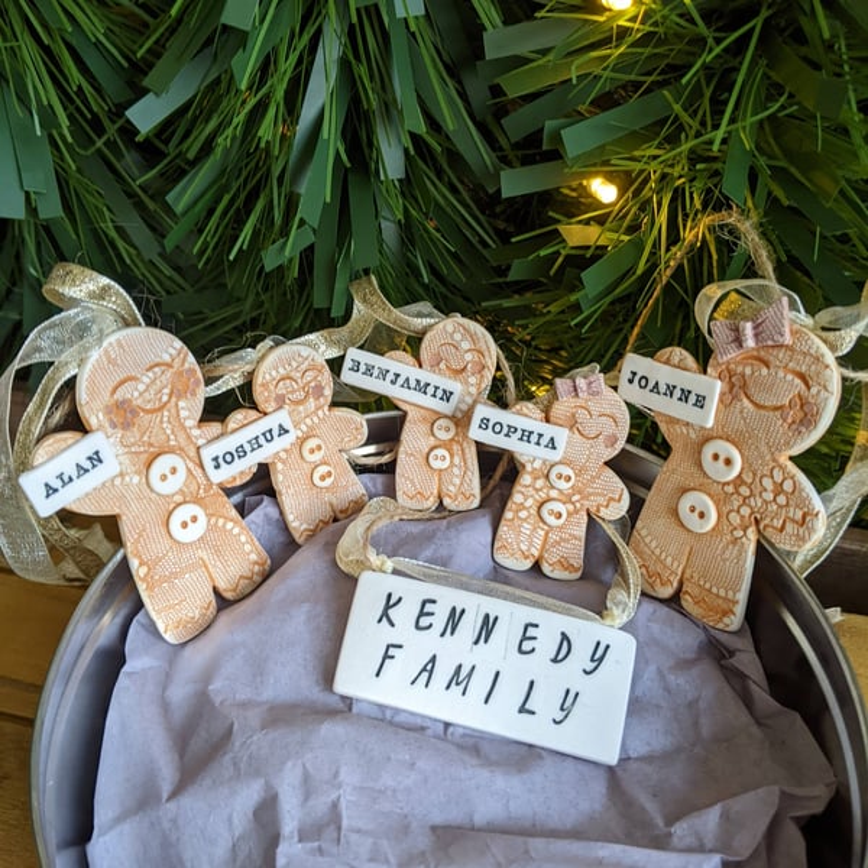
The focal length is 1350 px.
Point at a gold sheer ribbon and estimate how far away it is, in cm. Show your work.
Location: (389, 512)
Edge pixels: (340, 538), (638, 599)
Span in pixels = √((638 − 340)² + (599 − 538)²) = 304 px
Actual span ≈ 8.5 cm
Distance = focal length × actual span / span in pixels = 1350 × 8.5 / 304 = 37.7 cm
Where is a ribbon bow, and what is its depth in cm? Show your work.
Location: (752, 330)
Edge pixels: (715, 343), (789, 317)
Span in pixels = √((789 − 715)² + (343 − 317)²) = 78 px
Actual span ≈ 2.1 cm
Distance = focal length × actual span / span in pixels = 1350 × 2.1 / 78 = 36.3 cm
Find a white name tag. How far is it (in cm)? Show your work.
Location: (488, 664)
Edge pixels: (346, 630), (627, 702)
Span in pixels = √((627 − 346)² + (702 − 630)²) = 290 px
Actual span ≈ 7.8 cm
Distance = focal length × actual span / span in pixels = 1350 × 7.8 / 290 = 36.3 cm
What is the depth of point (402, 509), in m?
0.39
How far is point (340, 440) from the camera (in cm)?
39.4
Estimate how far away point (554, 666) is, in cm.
36.4
